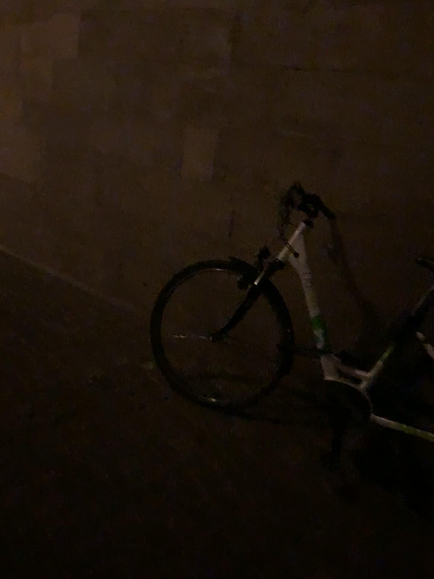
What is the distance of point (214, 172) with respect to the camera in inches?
104

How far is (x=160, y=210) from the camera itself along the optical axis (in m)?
2.91

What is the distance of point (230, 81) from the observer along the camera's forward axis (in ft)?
8.17

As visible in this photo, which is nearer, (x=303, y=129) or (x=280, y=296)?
(x=303, y=129)

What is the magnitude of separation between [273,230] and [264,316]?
481 mm

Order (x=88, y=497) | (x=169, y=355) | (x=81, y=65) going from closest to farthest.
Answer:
(x=88, y=497)
(x=169, y=355)
(x=81, y=65)

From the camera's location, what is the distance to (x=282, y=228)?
2379 mm

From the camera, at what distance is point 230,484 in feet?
5.98

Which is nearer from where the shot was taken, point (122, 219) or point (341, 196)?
point (341, 196)

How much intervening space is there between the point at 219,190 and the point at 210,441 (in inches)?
52.0

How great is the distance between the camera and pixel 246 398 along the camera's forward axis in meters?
2.37

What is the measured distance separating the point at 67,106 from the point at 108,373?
6.21ft

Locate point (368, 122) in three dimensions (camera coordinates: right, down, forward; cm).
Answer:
(67, -71, 211)

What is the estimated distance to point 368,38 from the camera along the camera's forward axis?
206cm

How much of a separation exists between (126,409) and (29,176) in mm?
2248

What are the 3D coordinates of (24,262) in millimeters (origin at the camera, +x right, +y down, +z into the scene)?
(-1520, -165, 3818)

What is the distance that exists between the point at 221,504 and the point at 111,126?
233 centimetres

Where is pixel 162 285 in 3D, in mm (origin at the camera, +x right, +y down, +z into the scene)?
(-334, 11, 3004)

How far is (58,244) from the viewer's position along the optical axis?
11.7 feet

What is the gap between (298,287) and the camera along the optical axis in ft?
8.20

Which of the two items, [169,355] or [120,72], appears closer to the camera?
[169,355]

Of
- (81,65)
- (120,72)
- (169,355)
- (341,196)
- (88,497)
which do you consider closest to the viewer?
(88,497)

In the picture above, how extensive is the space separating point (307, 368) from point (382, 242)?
2.50 feet
